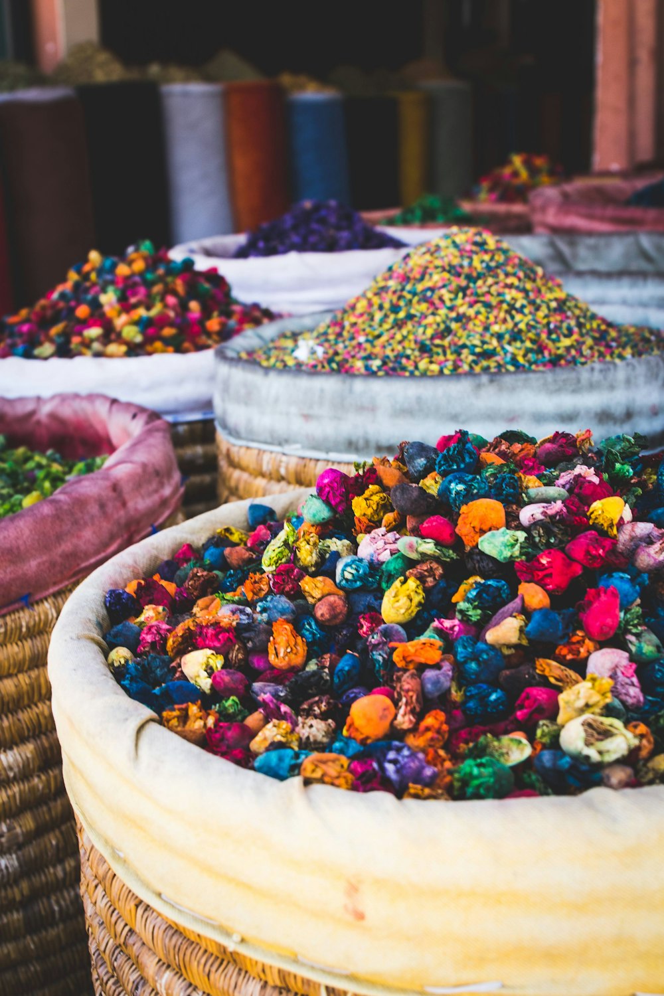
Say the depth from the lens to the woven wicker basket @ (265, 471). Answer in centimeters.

202.7

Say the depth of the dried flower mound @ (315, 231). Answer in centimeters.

256.6

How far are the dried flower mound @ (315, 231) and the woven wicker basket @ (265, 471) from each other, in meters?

0.699

